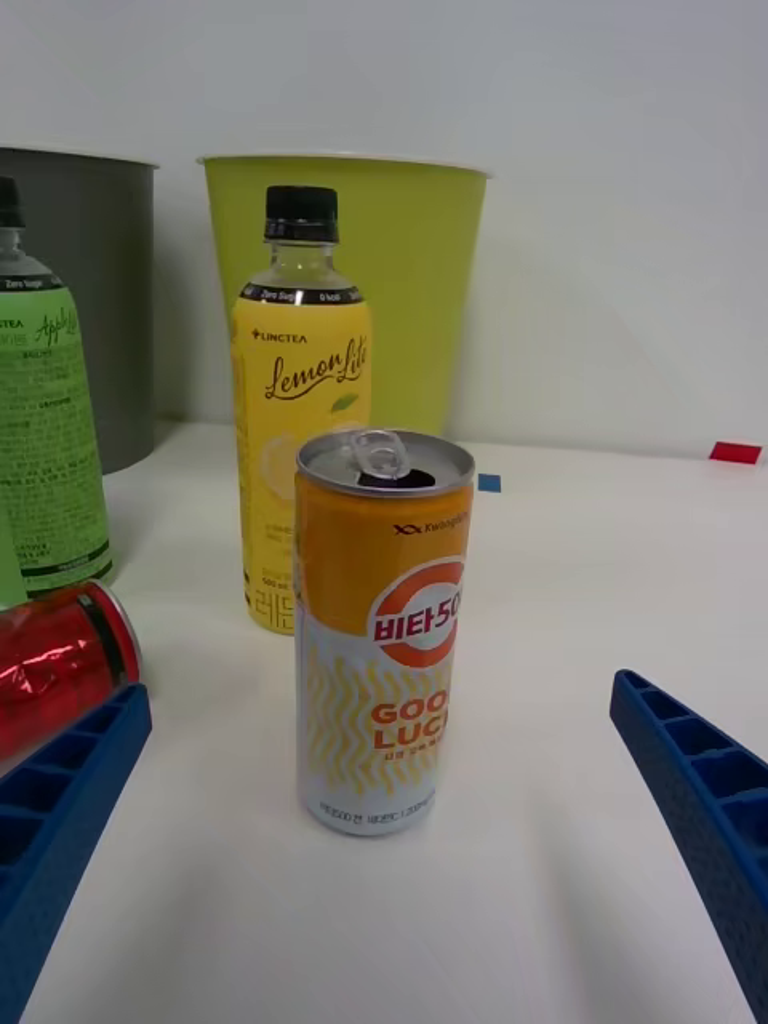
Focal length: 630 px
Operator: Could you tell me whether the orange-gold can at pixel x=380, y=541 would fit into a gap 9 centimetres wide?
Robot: yes
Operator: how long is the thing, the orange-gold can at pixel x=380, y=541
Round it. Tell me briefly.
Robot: 14 centimetres.
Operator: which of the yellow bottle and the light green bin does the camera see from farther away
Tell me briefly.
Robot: Probably the light green bin.
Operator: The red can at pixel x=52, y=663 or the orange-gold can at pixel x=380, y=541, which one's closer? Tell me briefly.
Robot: It looks like the orange-gold can is nearer.
